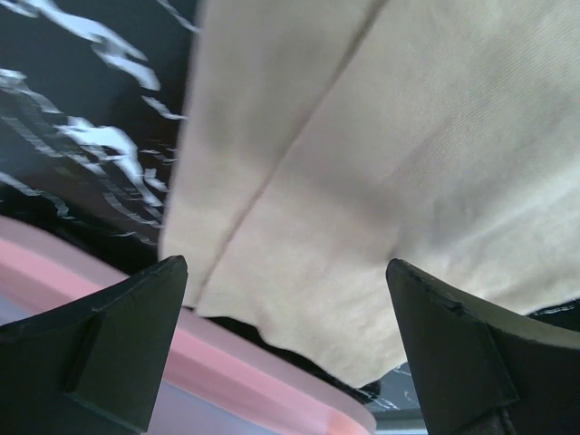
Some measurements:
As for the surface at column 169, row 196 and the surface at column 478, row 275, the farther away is the surface at column 169, row 196.
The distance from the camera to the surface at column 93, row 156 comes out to 17.7 cm.
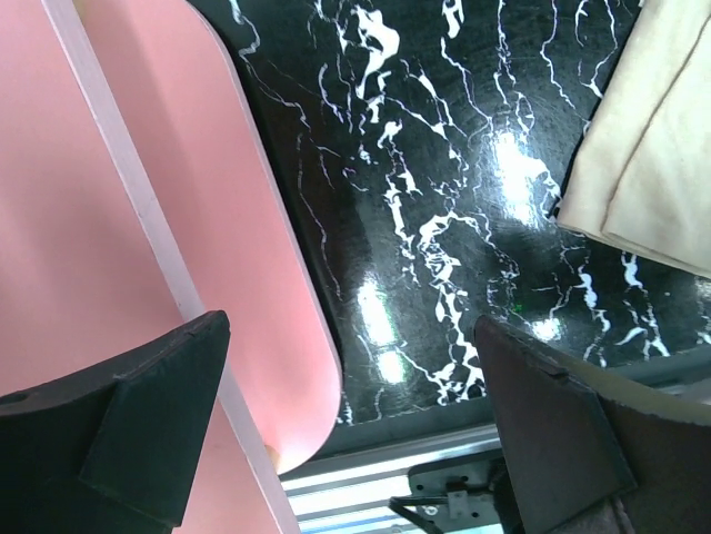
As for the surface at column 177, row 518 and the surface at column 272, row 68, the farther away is the surface at column 272, row 68.
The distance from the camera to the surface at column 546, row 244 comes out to 32.6 cm.
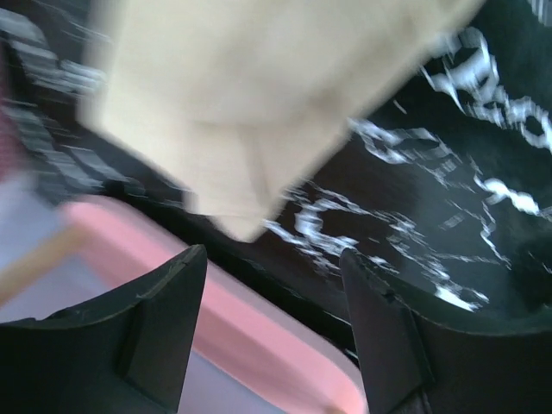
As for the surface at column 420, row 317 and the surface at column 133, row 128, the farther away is the surface at column 133, row 128.
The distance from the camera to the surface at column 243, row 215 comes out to 28.2 cm.
